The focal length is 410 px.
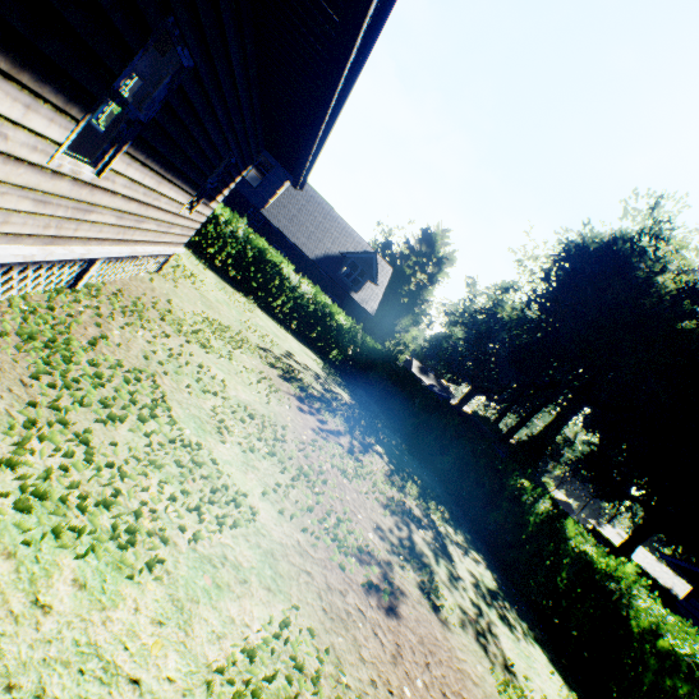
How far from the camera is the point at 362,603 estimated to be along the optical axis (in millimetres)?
4766

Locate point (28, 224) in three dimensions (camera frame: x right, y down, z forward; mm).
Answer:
(-2980, -1157, 4014)

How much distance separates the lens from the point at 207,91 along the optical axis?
527cm

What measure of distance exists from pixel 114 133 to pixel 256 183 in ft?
148

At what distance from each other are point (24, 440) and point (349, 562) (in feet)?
12.9

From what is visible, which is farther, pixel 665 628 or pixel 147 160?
pixel 665 628

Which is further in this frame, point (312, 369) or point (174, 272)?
point (312, 369)

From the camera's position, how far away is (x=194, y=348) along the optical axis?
8095 mm

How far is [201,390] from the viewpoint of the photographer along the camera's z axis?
6.73m

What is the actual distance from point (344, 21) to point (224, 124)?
4135 millimetres

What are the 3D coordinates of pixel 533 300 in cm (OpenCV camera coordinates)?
(2135, -554, 4661)

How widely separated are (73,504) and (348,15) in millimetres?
4236

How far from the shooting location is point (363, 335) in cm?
2110

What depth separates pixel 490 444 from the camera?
1687cm

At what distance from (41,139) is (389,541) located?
6.90 m

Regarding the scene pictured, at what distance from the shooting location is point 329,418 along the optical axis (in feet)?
37.0

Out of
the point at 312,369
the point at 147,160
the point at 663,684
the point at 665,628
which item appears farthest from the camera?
the point at 312,369

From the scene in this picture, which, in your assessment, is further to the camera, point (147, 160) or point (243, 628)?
point (147, 160)

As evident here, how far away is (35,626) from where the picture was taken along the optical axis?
237 centimetres

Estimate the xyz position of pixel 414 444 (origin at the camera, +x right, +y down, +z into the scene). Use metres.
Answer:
(2.90, 4.20, 17.76)

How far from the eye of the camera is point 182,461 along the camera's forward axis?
469cm

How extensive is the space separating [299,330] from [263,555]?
53.2 ft

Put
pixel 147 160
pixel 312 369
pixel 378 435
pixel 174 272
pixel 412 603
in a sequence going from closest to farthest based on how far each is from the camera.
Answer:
pixel 147 160
pixel 412 603
pixel 174 272
pixel 378 435
pixel 312 369
